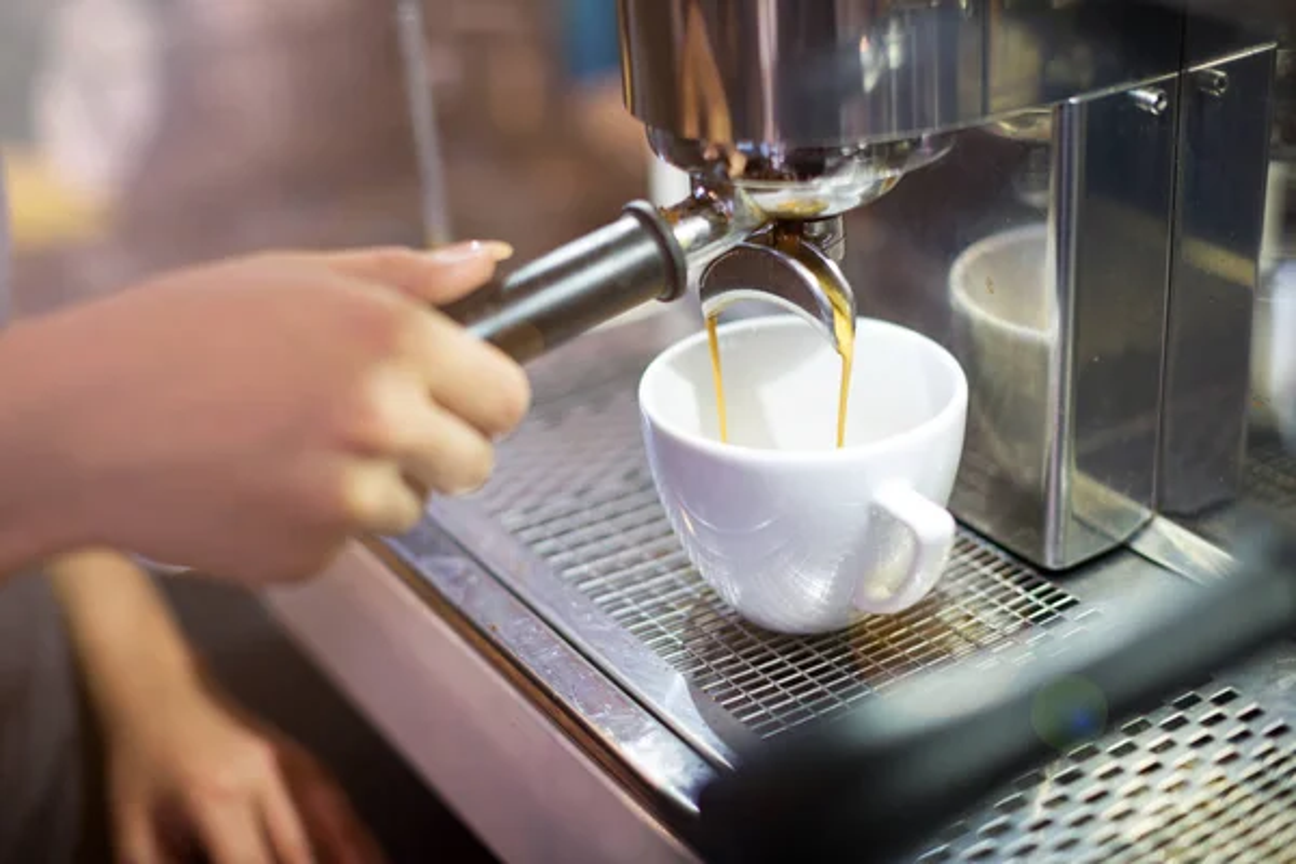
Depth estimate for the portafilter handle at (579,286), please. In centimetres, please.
63.9
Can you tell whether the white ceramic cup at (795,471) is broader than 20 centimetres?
no
